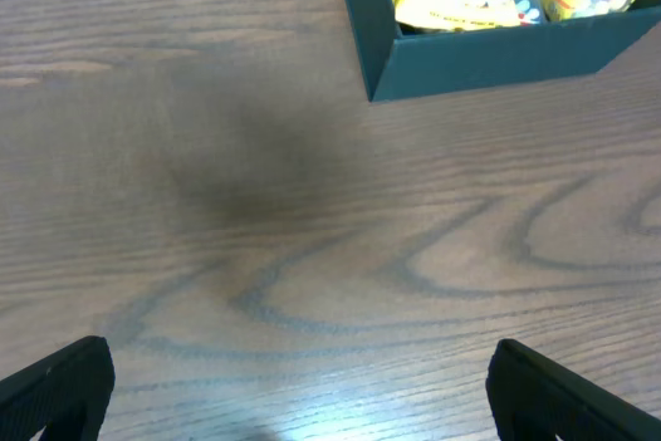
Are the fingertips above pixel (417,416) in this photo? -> yes
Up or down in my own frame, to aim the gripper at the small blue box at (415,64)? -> up
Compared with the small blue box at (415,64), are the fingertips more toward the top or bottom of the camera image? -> bottom
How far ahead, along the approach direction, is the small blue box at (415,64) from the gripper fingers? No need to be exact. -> 24 cm
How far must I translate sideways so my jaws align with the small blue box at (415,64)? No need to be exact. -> right: 8 cm
